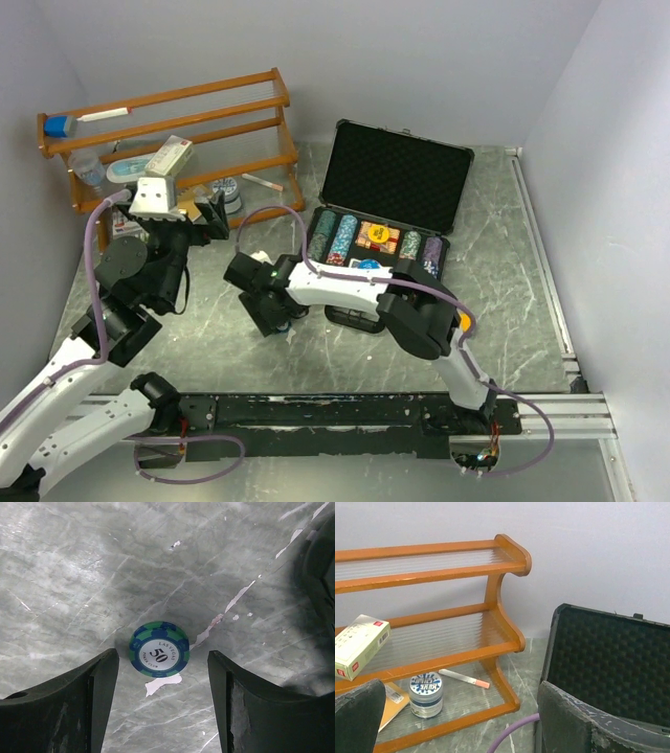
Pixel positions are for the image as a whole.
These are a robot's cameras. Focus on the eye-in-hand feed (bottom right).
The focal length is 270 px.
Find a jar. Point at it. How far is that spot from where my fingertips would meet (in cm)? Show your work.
Where the fingertips would meet: at (460, 685), depth ≈ 14.9 cm
Jar: at (425, 694), depth ≈ 47.5 cm
Forward = object depth - fingertip depth = 47.5 - 14.9 = 32.6 cm
Right of the fingertips ≈ -7.5 cm
Down from the fingertips ≈ 5.4 cm
Distance = √(forward² + right² + down²) = √(32.6² + (-7.5)² + 5.4²) = 33.9 cm
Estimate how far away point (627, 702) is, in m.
0.543
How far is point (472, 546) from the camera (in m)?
0.458
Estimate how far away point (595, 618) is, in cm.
55.8
